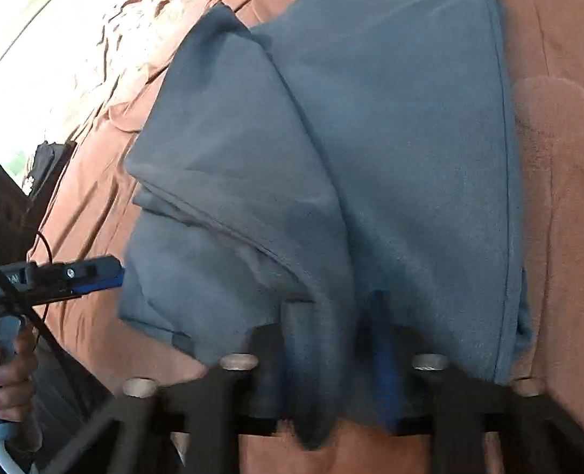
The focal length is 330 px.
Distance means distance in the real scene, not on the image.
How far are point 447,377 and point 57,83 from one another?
1.163 m

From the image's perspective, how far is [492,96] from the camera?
0.526 ft

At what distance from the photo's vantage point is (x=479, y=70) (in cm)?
17.1

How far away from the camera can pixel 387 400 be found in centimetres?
7.3

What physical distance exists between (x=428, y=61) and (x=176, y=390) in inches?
9.15

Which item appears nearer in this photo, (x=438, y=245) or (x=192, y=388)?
(x=192, y=388)

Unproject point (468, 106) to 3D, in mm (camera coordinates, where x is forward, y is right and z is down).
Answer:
(167, 101, -75)

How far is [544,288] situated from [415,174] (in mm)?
92

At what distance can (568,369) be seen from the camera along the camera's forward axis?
0.111 m

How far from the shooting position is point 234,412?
0.069 metres

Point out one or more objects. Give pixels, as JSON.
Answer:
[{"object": "grey garment", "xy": [338, 154]}]

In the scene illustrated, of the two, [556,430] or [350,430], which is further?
[350,430]

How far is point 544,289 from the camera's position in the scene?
0.432ft

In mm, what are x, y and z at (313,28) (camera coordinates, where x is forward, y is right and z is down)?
(275, 15, -193)

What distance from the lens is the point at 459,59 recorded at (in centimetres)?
18.2

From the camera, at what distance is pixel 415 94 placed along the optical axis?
191 mm

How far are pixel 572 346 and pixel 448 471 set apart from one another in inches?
4.84

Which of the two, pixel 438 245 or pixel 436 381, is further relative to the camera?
pixel 438 245
